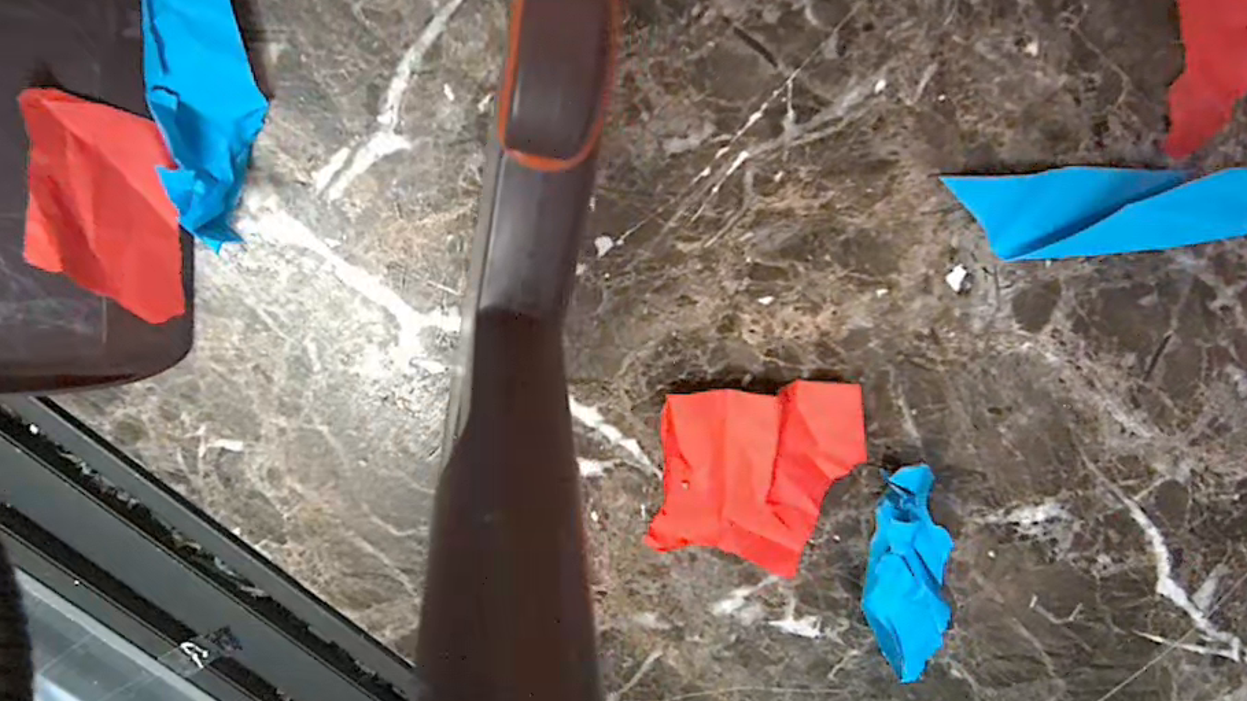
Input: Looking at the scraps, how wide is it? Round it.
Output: Roughly 4 centimeters.
